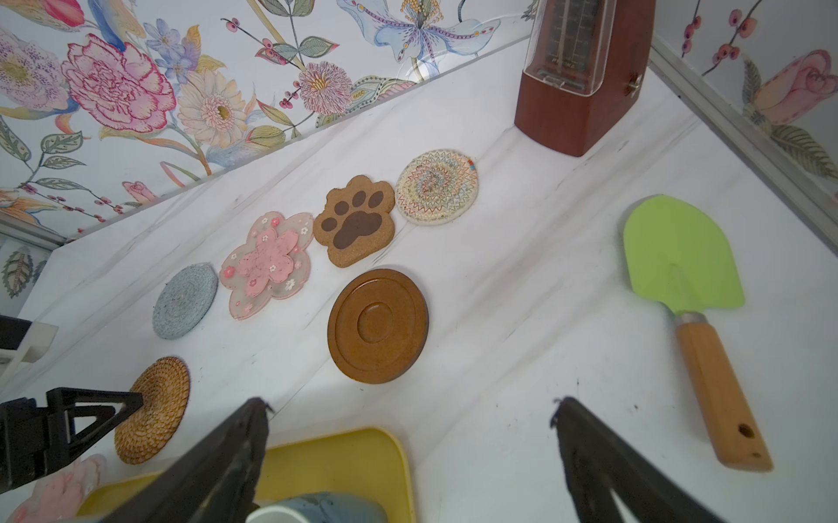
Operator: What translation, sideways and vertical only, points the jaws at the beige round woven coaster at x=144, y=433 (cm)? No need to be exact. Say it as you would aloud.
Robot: thirty centimetres to the left; twenty-five centimetres down
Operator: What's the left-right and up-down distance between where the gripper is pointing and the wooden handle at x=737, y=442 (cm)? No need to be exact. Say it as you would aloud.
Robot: nineteen centimetres to the right; eight centimetres down
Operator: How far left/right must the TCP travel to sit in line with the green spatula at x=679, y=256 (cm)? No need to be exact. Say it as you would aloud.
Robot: twenty-three centimetres to the right
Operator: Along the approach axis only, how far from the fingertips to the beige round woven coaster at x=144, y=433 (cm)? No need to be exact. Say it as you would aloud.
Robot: fifteen centimetres
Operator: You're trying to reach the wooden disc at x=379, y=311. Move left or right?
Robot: left
